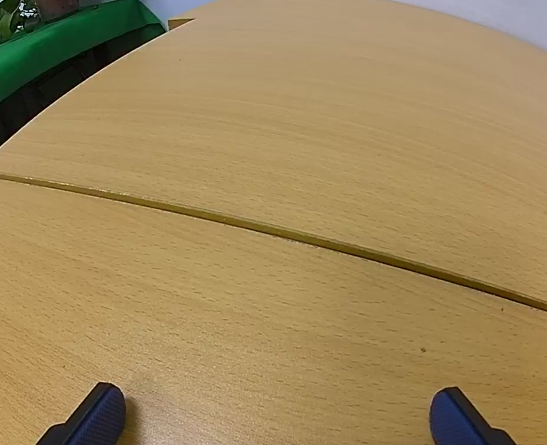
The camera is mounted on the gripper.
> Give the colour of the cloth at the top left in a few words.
Bright green
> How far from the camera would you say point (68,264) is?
~12.7 cm
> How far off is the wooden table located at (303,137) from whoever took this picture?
~18.7 cm
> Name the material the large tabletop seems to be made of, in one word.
Wood
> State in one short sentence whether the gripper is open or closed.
The gripper is open.
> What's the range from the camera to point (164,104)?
~22.2 cm
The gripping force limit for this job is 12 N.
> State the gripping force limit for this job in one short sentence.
The gripping force limit is 12 N.
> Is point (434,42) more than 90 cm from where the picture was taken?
No
